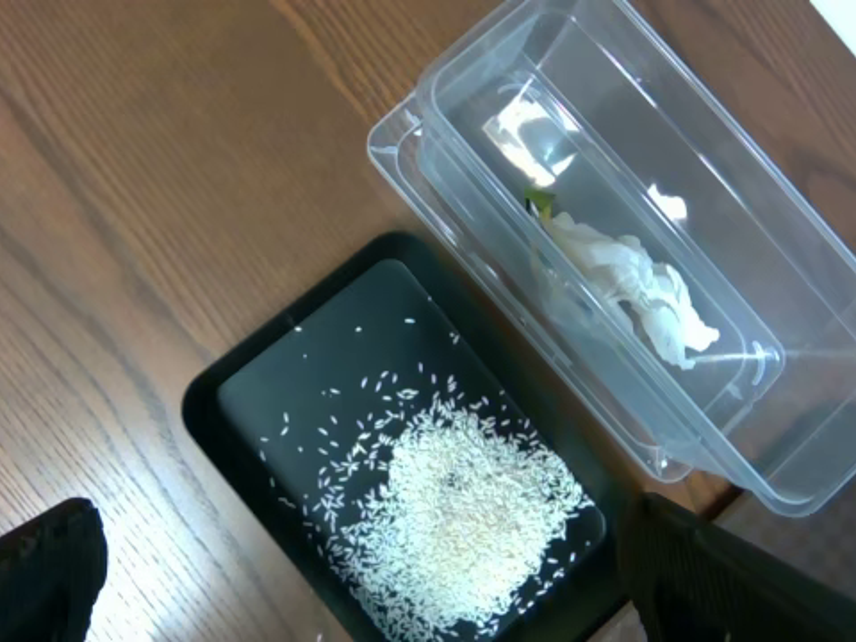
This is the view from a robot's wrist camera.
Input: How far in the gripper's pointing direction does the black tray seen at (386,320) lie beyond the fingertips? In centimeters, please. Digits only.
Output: 28.9
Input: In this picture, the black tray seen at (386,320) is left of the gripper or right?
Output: right
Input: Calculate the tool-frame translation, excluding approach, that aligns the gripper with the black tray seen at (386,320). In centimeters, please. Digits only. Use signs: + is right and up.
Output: [1.9, -10.3]
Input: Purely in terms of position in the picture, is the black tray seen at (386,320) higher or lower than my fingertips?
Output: higher
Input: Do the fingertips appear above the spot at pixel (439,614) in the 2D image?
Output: yes
